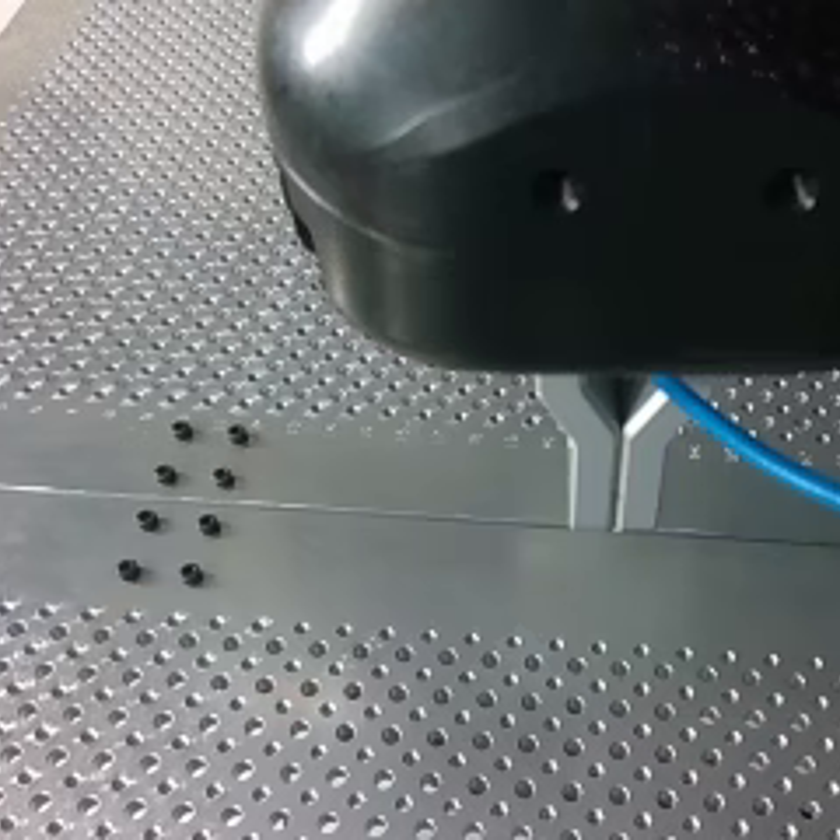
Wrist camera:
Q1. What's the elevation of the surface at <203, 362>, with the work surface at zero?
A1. It's 0.0 inches up.

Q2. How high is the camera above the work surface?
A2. The camera is at 17.2 inches.

